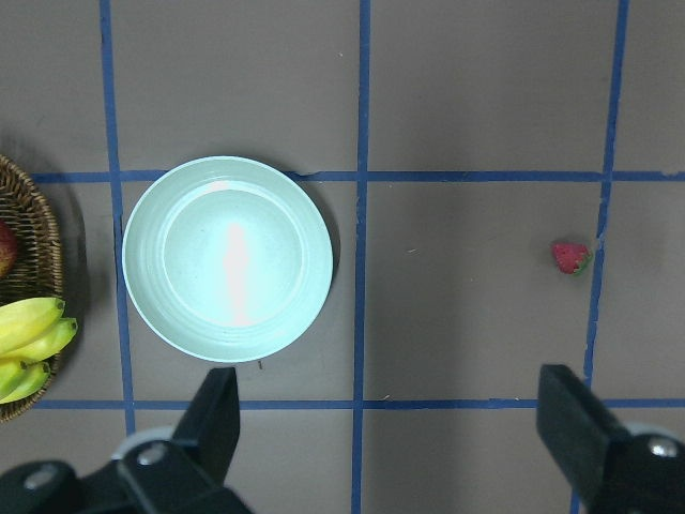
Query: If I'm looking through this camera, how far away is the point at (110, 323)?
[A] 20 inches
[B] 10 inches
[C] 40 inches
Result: A
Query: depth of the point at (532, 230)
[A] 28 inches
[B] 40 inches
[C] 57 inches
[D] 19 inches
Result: D
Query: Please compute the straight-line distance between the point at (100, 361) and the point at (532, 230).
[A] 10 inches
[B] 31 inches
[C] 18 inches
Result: C
